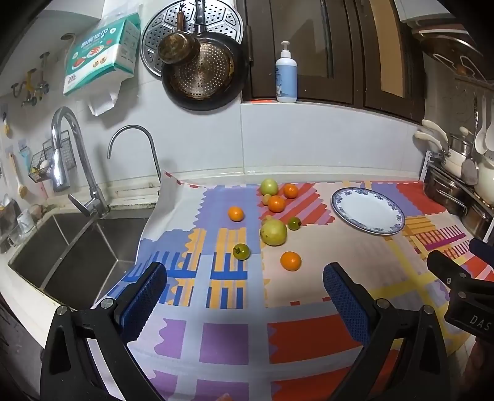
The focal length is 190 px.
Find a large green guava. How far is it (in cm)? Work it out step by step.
Pixel: (273, 232)
Opposite edges: (260, 228), (286, 235)
Apparent size = √((286 - 260)² + (235 - 228)²) = 27 px
True size ≈ 4.9 cm
Distance = focal length × true size / apparent size = 190 × 4.9 / 27 = 34.5 cm
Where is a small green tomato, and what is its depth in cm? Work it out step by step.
Pixel: (241, 251)
Opposite edges: (235, 245), (248, 258)
Apparent size = √((248 - 235)² + (258 - 245)²) = 18 px
True size ≈ 3.2 cm
Distance = focal length × true size / apparent size = 190 × 3.2 / 18 = 33.8 cm
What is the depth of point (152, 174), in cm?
54.9
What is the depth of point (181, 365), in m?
0.168
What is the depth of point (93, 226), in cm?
48.0
